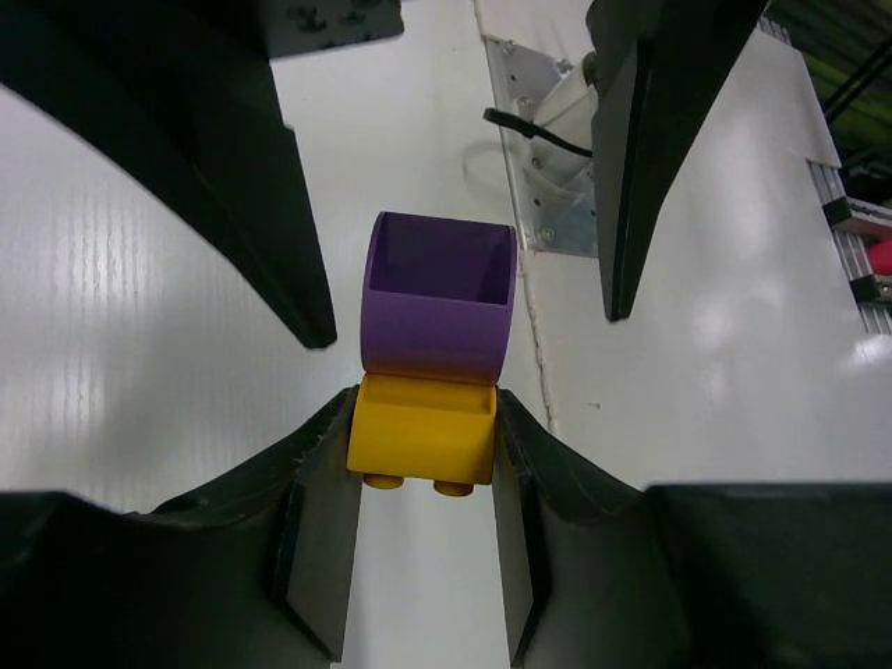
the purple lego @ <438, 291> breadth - 31 millimetres
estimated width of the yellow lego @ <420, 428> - 30 millimetres
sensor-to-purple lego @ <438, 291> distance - 125 millimetres
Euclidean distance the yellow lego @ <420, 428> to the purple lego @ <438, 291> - 31 millimetres
